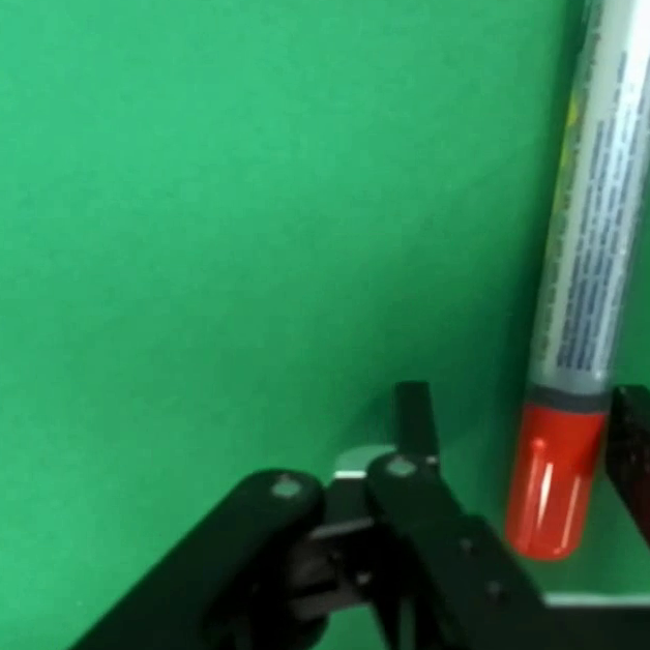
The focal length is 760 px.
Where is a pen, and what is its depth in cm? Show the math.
Location: (602, 217)
Edge pixels: (545, 251), (628, 266)
Size in the image = sqrt((628 - 545)^2 + (266 - 251)^2) = 84 px
True size: about 1.7 cm
Distance = focal length * true size / size in the image = 760 * 1.7 / 84 = 15.4 cm
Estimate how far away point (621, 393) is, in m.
0.162
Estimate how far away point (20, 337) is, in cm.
16.9
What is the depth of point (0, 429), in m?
0.174
